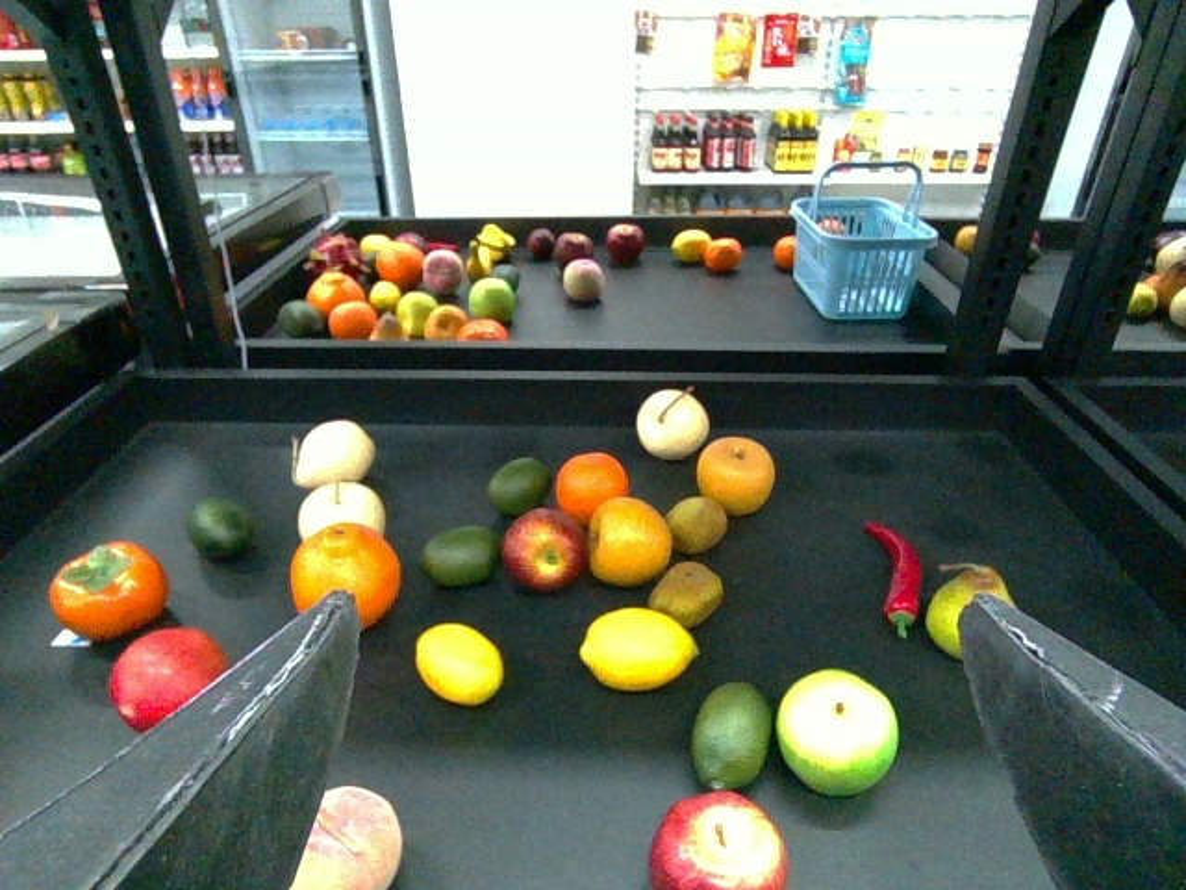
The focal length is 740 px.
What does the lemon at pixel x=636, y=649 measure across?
7.6 cm.
